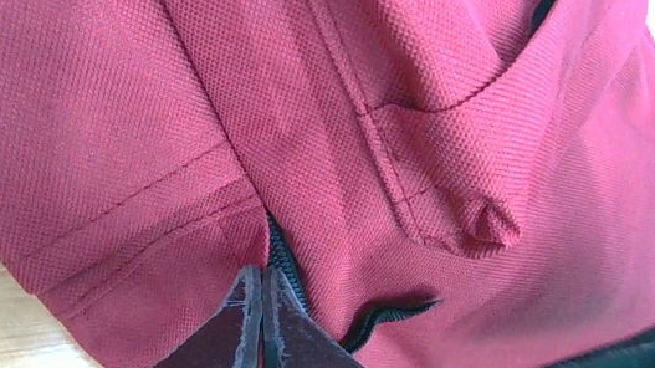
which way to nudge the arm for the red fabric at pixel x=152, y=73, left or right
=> Left.
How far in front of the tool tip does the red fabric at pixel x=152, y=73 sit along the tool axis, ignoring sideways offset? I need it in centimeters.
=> 2.2 cm.
